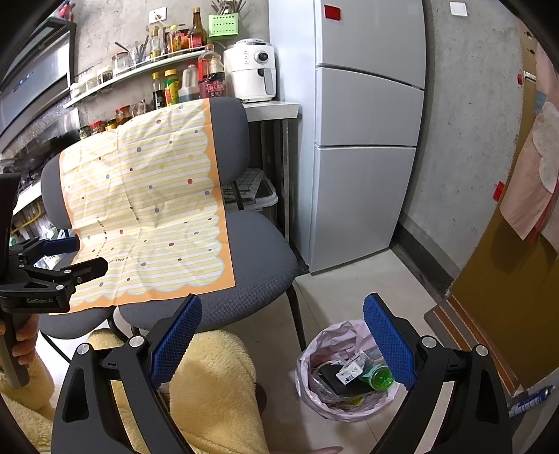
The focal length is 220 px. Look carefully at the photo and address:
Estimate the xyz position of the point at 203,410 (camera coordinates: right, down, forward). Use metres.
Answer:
(-0.126, 0.277, 0.247)

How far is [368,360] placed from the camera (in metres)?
0.48

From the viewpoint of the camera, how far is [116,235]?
1.894ft

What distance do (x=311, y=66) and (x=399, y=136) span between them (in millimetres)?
434

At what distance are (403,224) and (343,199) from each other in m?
0.53

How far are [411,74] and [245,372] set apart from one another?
1043mm

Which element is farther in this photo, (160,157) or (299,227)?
(299,227)

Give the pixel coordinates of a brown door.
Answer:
[517, 307]

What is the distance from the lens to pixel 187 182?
1.901 feet

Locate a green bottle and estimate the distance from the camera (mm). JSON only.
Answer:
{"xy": [381, 378], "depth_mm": 409}

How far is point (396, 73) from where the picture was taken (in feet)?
1.68

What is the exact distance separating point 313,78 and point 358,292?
2.916 ft

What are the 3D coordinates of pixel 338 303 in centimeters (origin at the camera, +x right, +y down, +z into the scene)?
(24.8, 28.8, 89.8)

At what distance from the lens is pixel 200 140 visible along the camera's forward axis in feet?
1.78

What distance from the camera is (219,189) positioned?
64.4cm

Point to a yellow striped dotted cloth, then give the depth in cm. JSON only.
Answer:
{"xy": [150, 209], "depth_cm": 57.8}

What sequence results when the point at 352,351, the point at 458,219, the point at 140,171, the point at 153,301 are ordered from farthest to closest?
the point at 458,219, the point at 352,351, the point at 140,171, the point at 153,301

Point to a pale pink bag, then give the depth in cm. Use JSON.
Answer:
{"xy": [316, 352], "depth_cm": 51.3}

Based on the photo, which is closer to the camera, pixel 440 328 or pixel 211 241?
pixel 211 241

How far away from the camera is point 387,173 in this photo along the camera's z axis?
2.573 feet

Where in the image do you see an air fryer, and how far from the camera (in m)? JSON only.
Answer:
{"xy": [249, 69], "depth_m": 0.661}

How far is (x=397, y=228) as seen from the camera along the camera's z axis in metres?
1.12

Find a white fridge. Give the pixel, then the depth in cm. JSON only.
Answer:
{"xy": [363, 140], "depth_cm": 65.8}
